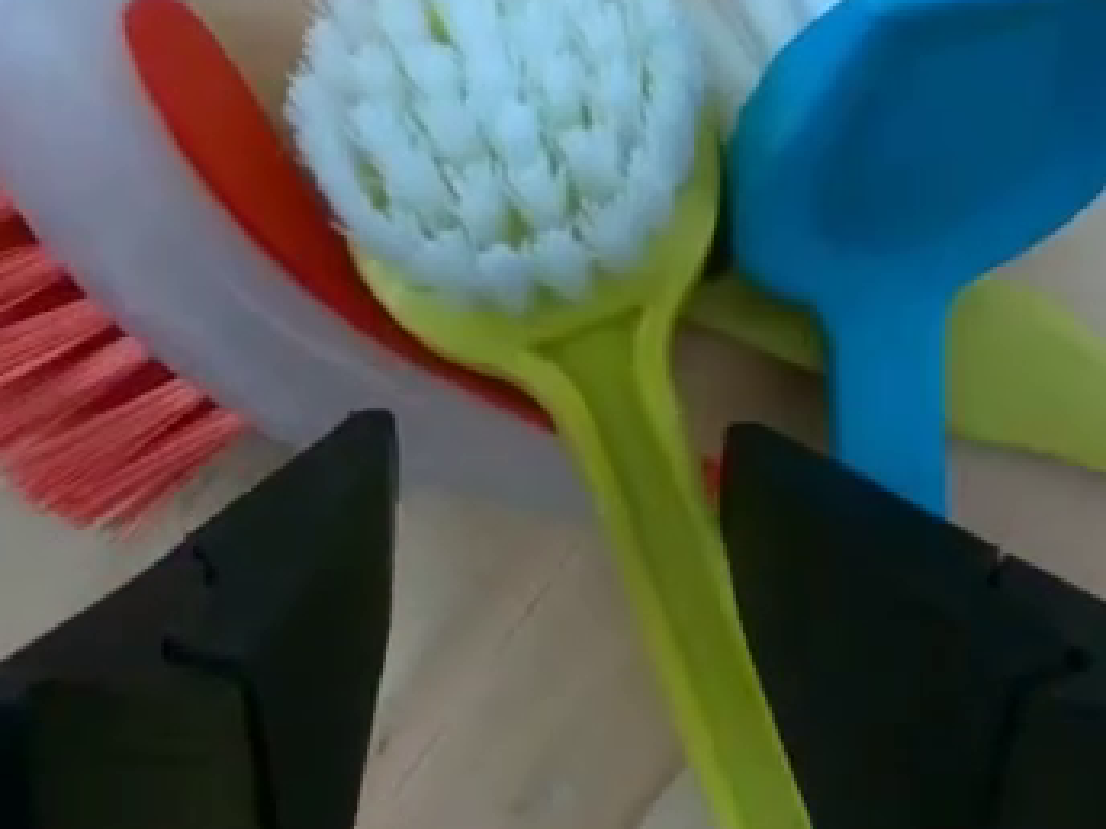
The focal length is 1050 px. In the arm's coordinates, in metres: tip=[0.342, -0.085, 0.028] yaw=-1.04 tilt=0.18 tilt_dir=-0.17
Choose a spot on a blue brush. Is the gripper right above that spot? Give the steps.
Blue brush: at (940, 123)
Spot straight below the gripper: (561, 464)
Gap right in the image ~ 0.032 m
Gap up in the image ~ 0.035 m
Image right, in the arm's axes = (cos(yaw), sin(yaw)) = (cos(-1.04), sin(-1.04)) = (0.506, -0.862)
Image up, in the arm's axes = (-sin(yaw), cos(yaw)) = (0.862, 0.506)
Move = gap right * image right + gap up * image up = 0.032 * (0.506, -0.862) + 0.035 * (0.862, 0.506) = (0.046, -0.010) m
New position = tip + move = (0.342, -0.085) + (0.046, -0.010) = (0.388, -0.095) m
Distance to move = sqrt(0.046**2 + (-0.010)**2) = 0.047 m
Lined up (within 0.02 m)? 0.047 >= 0.02, so no
